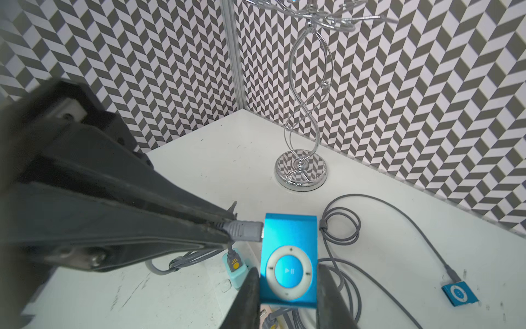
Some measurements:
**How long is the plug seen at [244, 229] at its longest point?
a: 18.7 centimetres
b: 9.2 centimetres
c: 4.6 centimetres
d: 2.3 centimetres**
d

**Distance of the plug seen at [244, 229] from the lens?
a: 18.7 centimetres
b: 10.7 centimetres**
b

